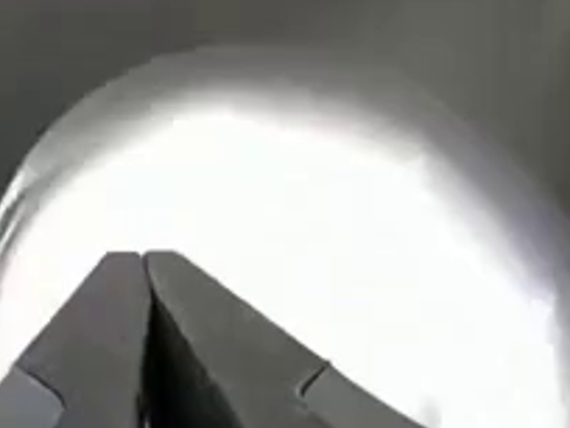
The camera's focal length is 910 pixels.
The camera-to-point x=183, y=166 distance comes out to 0.164 m.
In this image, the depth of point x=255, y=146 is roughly 0.171 m.
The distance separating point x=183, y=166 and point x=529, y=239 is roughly 0.066 m.
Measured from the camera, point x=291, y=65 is 0.182 m away.
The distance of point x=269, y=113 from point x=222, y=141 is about 0.012 m.
